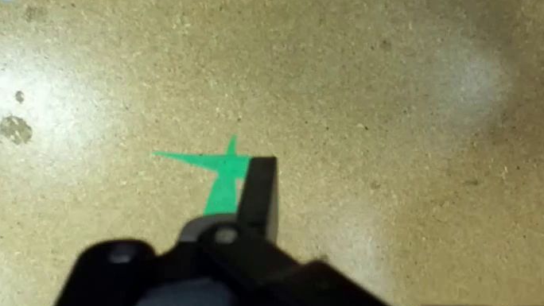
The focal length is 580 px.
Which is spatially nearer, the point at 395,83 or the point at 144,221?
the point at 395,83

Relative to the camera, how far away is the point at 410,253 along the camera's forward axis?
449 millimetres

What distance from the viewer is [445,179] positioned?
42.1 centimetres

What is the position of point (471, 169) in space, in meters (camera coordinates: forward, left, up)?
(0.418, -0.146, -0.012)

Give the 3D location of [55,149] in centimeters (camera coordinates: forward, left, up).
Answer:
(40.7, 14.3, 0.4)

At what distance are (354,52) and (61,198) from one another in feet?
0.738

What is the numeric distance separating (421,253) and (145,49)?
253 mm

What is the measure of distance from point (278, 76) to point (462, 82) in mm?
126

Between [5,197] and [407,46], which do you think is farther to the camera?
[5,197]

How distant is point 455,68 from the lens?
1.260 ft

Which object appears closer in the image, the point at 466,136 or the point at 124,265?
the point at 124,265

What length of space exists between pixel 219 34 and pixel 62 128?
0.403ft

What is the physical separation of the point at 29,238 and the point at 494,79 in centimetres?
34.5

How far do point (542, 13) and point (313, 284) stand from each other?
1.123 ft

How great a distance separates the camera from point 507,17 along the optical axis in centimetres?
36.9

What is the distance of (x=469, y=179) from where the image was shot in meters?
0.421

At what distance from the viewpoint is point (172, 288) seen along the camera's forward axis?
0.114m

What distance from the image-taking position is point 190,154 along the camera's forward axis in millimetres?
410

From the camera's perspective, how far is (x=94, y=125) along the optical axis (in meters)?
0.400

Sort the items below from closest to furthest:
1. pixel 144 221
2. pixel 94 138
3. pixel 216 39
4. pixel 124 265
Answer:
pixel 124 265 → pixel 216 39 → pixel 94 138 → pixel 144 221

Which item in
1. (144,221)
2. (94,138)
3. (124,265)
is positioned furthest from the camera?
(144,221)

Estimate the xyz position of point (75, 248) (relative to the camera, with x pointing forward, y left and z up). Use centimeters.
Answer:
(44.1, 13.9, -6.7)

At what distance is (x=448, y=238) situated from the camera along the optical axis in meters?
0.444
